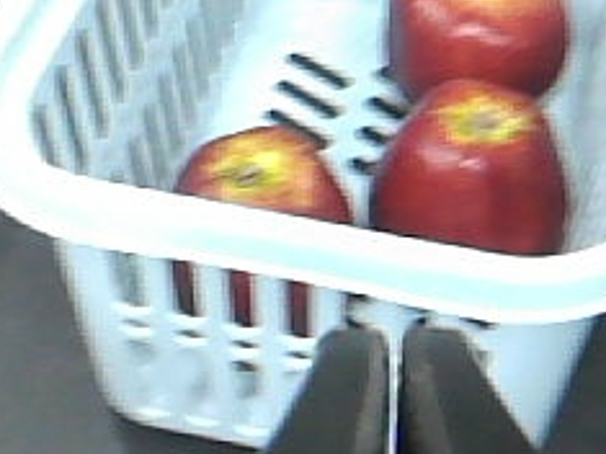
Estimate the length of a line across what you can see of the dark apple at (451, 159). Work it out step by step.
Actual size: about 5.9 cm
Opposite edges: (388, 149), (563, 178)
Size in pixels = sqrt((563 - 388)^2 + (178 - 149)^2) = 177 px
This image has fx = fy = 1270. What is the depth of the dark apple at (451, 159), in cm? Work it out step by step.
Depth = focal length * actual size / size in pixels = 1270 * 5.9 / 177 = 42.3 cm
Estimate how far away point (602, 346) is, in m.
0.453
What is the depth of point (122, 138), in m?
0.415
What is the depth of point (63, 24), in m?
0.357
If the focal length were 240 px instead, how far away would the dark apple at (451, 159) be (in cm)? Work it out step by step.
Depth = focal length * actual size / size in pixels = 240 * 5.9 / 177 = 8.0 cm
